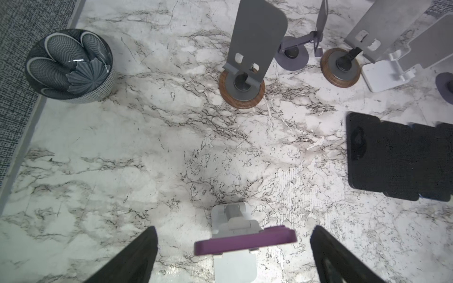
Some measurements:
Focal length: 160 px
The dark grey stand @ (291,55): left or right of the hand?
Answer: right
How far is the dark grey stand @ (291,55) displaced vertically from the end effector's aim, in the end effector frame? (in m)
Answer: up: 0.097 m
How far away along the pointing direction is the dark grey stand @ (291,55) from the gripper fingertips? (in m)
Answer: approximately 0.332 m
